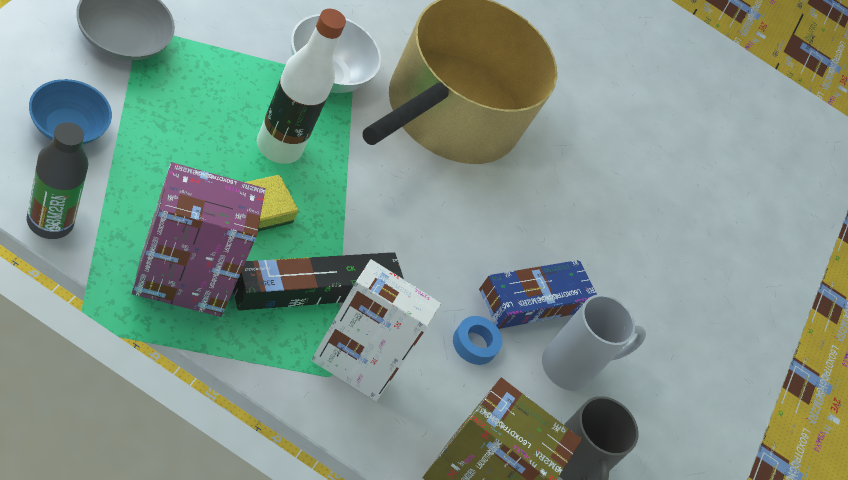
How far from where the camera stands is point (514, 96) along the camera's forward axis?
1.796m

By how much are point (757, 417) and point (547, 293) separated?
12.61 inches

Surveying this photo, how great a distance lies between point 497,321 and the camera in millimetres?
1560

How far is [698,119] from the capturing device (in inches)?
75.70

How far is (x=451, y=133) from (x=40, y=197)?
0.540m

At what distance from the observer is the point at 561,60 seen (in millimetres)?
1889

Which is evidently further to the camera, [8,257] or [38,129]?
[8,257]

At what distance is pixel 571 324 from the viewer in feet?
4.917

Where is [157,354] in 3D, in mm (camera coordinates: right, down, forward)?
(-498, 214, 2393)

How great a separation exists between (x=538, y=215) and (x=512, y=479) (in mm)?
469

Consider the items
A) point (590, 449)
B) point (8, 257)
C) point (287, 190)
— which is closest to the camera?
point (590, 449)

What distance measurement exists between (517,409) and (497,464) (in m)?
0.060

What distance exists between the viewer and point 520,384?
152.9 centimetres

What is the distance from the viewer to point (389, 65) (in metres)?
1.757

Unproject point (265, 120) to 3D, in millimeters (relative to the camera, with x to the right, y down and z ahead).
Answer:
(-194, -146, 1563)

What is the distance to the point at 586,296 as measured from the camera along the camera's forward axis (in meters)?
1.598

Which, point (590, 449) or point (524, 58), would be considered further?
point (524, 58)
